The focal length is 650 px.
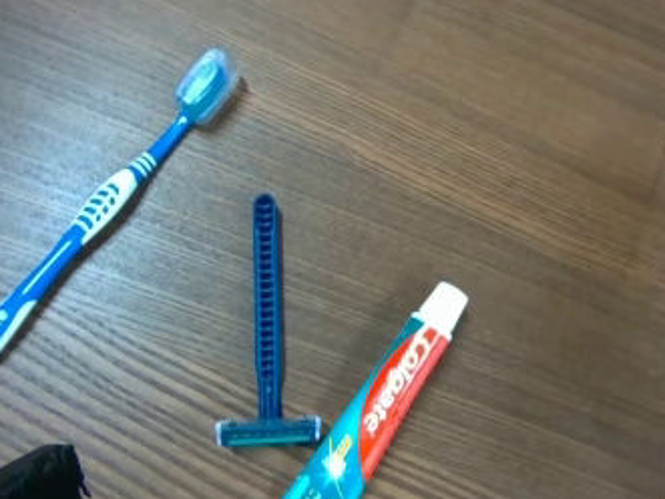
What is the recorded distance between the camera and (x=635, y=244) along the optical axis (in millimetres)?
331

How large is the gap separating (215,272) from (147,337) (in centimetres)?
4.1

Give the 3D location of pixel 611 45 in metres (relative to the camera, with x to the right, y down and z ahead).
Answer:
(0.161, -0.117, 0.360)

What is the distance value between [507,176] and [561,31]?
0.097 m

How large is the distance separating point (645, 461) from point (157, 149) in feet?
0.916

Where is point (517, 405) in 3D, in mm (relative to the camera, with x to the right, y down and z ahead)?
(89, 75, 306)

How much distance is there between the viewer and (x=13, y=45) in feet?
1.089

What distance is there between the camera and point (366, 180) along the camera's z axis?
0.328 metres

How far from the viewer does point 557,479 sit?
29.9 centimetres

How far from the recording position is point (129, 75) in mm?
332

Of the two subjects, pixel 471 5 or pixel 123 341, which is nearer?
pixel 123 341

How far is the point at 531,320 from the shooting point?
317 millimetres

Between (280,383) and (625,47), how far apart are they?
0.269 m

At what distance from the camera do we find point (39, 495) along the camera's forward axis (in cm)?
8.9

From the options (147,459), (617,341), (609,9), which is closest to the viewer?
(147,459)

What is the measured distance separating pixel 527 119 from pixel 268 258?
0.158 meters

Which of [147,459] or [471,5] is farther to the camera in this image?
[471,5]

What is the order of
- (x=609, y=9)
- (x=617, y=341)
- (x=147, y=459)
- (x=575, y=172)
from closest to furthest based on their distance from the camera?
(x=147, y=459) < (x=617, y=341) < (x=575, y=172) < (x=609, y=9)

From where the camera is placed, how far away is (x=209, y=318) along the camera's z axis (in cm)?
30.6

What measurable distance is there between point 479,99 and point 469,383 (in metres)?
0.150

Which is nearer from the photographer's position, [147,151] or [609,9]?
[147,151]

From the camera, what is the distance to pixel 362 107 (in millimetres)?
338

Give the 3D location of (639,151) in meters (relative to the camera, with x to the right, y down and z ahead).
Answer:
(0.170, -0.054, 0.345)
